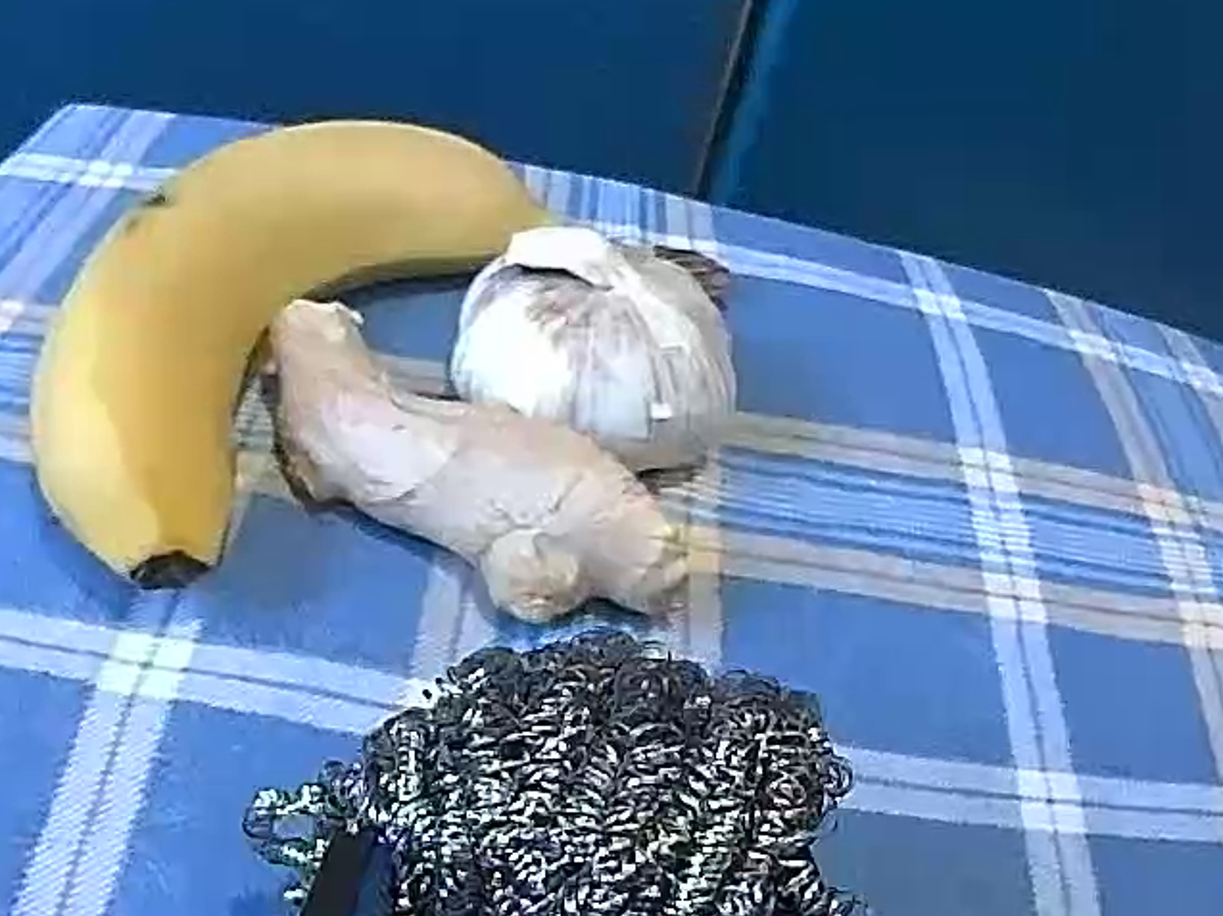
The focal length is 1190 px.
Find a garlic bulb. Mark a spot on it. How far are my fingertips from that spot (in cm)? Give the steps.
Where the fingertips would meet: pixel (578, 870), depth: about 13.1 cm
Garlic bulb: pixel (599, 356), depth: about 20.9 cm
Forward = object depth - fingertip depth = 20.9 - 13.1 = 7.8 cm
Right of the fingertips: about 0.4 cm
Down from the fingertips: about -7.1 cm
Total distance = sqrt(forward^2 + right^2 + down^2) = sqrt(7.8^2 + 0.4^2 + (-7.1)^2) = 10.6 cm
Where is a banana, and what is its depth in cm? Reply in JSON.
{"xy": [206, 289], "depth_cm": 20.2}
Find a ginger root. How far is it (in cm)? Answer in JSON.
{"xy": [475, 481], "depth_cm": 19.4}
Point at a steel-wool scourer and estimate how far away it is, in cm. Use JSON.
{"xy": [609, 845], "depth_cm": 10.9}
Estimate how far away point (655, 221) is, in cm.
30.0
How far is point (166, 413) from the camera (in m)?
0.182
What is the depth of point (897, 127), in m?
0.541
